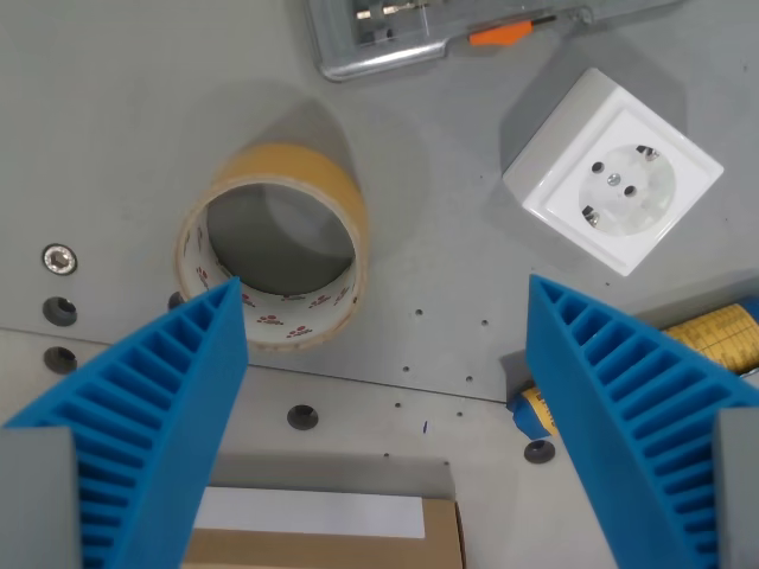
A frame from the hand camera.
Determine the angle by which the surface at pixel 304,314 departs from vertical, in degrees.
0
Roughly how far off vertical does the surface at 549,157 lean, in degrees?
2
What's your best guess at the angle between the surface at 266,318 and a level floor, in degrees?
89
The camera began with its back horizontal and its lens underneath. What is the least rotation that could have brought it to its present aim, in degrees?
26
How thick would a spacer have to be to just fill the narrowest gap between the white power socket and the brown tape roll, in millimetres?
66
